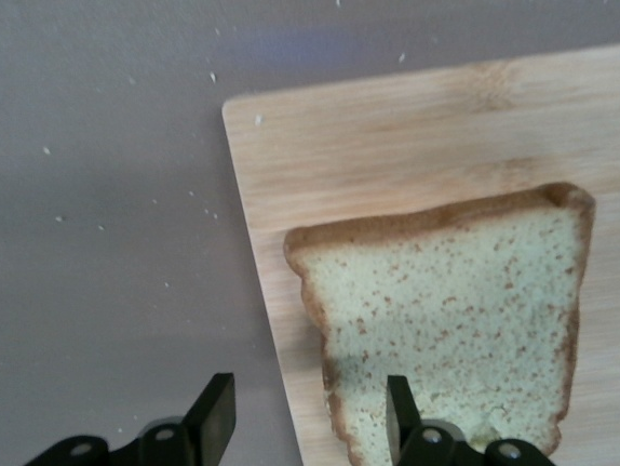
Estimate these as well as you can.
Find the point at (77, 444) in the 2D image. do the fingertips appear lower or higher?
higher

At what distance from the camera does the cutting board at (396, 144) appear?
159 mm

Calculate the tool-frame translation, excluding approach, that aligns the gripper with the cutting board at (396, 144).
right 32 mm, up 97 mm

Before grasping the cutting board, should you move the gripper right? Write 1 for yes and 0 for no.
1

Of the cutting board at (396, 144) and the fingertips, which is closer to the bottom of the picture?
the fingertips

